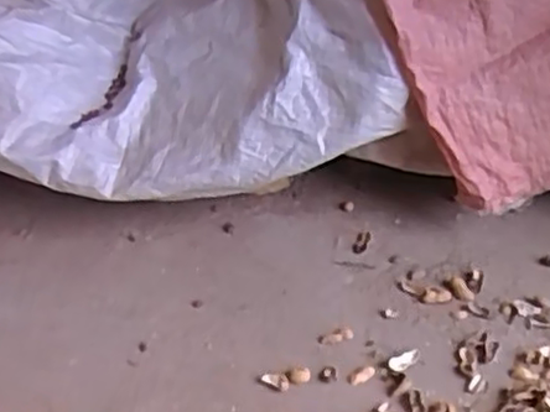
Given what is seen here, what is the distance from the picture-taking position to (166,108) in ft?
3.615

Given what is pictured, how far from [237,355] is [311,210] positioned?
0.951 feet

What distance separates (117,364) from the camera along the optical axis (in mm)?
965

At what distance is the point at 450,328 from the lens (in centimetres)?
94.9

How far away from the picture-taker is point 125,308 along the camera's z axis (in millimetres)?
1034

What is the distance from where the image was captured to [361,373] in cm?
91.1

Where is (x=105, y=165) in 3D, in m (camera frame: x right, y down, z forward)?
(-0.230, -0.057, 1.076)

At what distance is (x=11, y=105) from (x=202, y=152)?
275mm

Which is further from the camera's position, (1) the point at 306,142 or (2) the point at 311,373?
(1) the point at 306,142

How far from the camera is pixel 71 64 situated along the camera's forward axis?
113.7cm

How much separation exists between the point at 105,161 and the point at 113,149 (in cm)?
2.3

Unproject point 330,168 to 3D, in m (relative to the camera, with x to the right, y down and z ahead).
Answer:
(0.083, -0.057, 1.183)

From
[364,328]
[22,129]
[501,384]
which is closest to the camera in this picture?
[501,384]

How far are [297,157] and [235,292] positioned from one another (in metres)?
0.193

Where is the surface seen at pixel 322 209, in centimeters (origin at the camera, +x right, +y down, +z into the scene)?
(7.0, 0.5, 115.7)

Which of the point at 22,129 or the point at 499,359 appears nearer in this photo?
the point at 499,359

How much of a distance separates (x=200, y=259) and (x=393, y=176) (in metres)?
0.301

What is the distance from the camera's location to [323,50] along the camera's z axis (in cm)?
102.0

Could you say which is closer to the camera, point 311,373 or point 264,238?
point 311,373

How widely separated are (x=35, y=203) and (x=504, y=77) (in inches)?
28.37

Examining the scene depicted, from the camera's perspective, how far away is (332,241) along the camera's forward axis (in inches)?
43.04

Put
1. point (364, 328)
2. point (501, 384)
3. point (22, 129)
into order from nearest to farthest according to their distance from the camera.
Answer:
1. point (501, 384)
2. point (364, 328)
3. point (22, 129)

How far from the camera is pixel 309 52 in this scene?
3.368 feet
